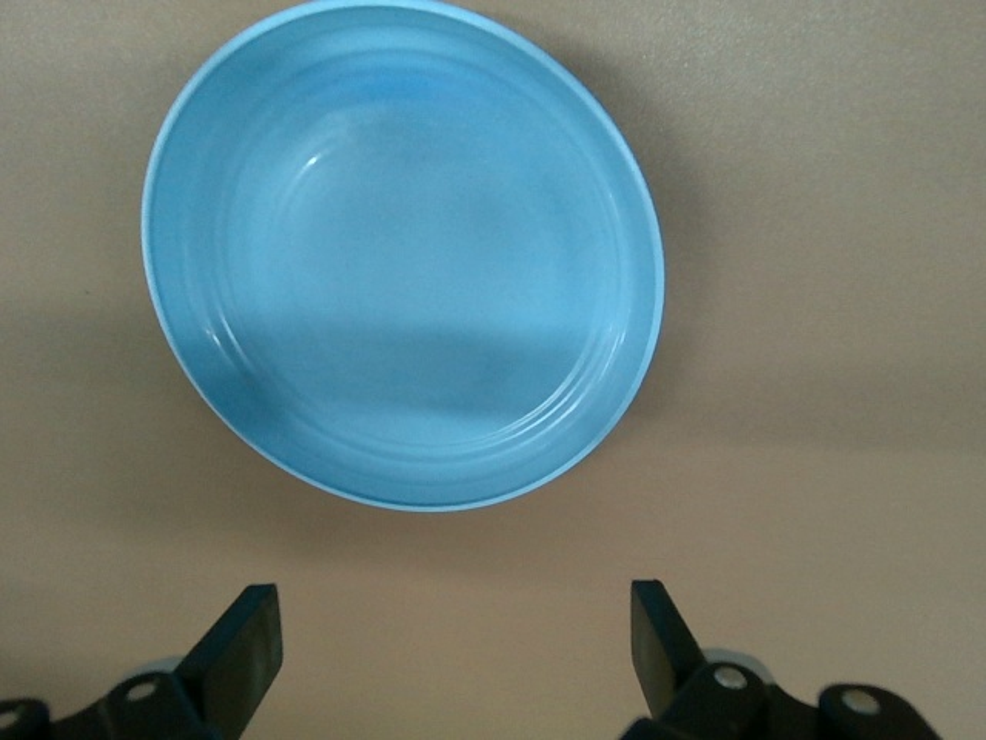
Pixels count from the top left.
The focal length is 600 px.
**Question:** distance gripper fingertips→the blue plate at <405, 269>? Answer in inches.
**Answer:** 5.0 inches

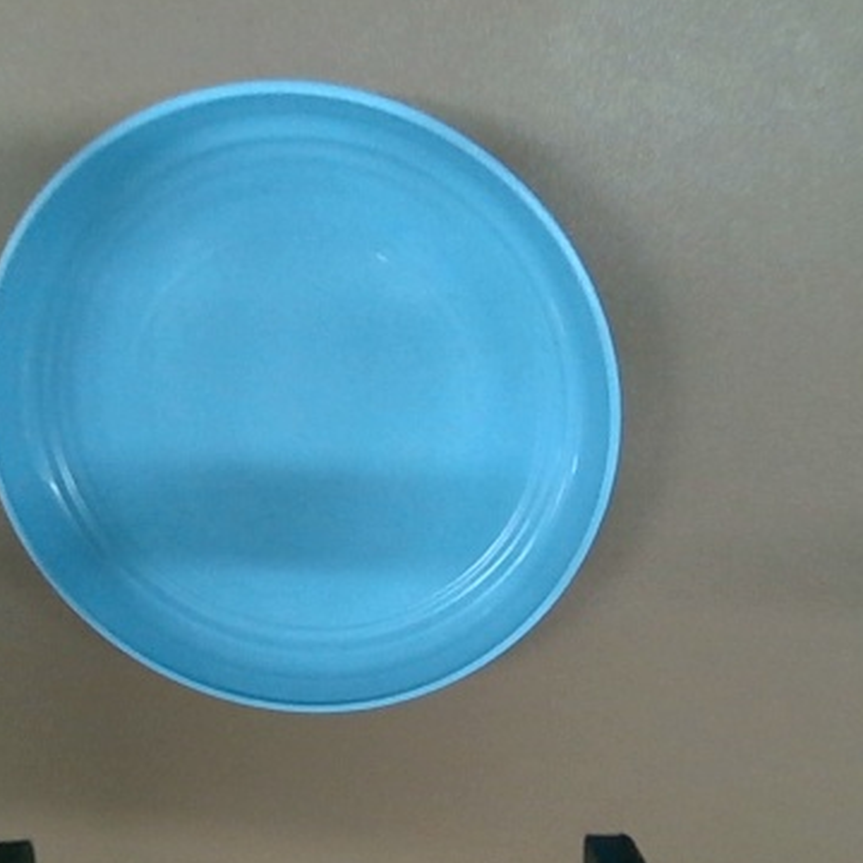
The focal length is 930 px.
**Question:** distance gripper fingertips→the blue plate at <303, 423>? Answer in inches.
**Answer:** 6.5 inches

